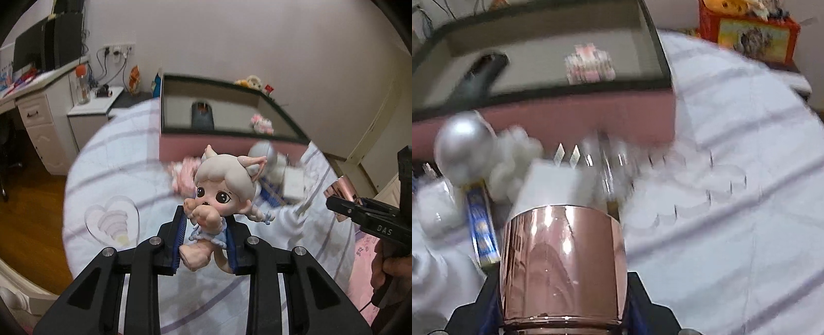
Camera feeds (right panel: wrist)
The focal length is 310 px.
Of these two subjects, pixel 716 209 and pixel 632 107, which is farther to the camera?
pixel 632 107

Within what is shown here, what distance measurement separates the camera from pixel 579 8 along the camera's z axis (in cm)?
36.3

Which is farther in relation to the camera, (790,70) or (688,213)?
(790,70)

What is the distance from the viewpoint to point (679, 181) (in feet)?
0.677

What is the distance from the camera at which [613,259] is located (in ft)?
0.324

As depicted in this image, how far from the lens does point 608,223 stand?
106 millimetres

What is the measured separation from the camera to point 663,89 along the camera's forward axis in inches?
7.85

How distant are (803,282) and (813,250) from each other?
2.5 cm

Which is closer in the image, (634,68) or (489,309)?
(489,309)

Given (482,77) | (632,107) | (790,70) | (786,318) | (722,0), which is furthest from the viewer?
(790,70)

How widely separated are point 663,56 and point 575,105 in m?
0.074

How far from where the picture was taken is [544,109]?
8.22 inches

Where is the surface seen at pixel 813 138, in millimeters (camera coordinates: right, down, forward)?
(174, -30, 228)

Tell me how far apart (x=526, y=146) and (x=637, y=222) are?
0.277 feet

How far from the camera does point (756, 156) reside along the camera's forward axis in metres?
0.218

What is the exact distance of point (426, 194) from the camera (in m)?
0.194

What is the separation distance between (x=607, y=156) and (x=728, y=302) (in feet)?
0.400

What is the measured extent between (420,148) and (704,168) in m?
0.233

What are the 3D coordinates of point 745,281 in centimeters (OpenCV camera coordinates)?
(7.5, 6.1, 15.5)

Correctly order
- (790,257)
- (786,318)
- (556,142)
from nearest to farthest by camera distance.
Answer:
(786,318) → (790,257) → (556,142)

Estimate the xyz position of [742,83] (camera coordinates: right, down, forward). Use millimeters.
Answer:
(125, -84, 280)

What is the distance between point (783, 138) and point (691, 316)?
16.5cm

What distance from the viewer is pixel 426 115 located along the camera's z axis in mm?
204
